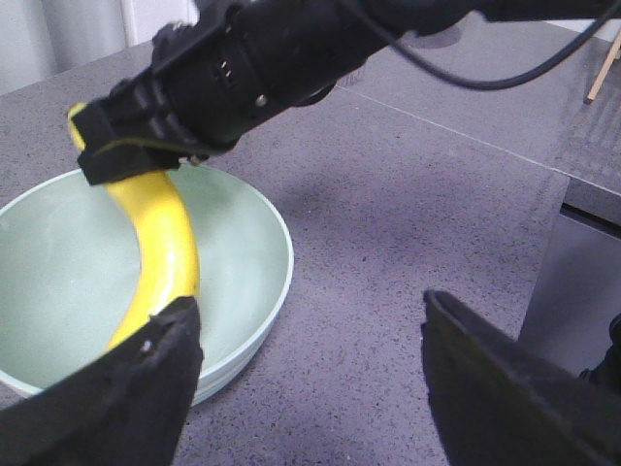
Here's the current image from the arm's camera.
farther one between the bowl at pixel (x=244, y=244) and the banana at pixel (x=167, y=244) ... bowl
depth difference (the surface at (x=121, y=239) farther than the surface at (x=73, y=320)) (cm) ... 5.3
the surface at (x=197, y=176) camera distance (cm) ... 37.4
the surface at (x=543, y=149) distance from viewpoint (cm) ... 64.2
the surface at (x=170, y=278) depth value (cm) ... 29.5
